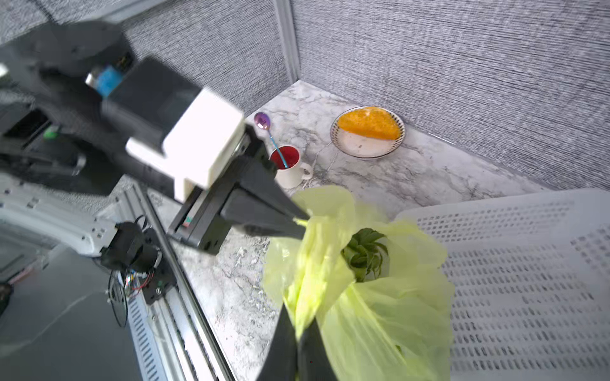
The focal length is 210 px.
Q1. camera to point 182,121 distance pls
(Unit: inches) Digits only.
A1. 3.3

Q2. Does point 297,91 fall at a range of less than 50in from the camera? Write 1 for yes and 0 for no.
A2. 1

Q3. How far away does point 479,190 sit from the point where this was shot (inches)? Digits only.
A3. 19.6

Q4. How far back from the lens is point 327,183 (inches)? Digits only.
A4. 23.3

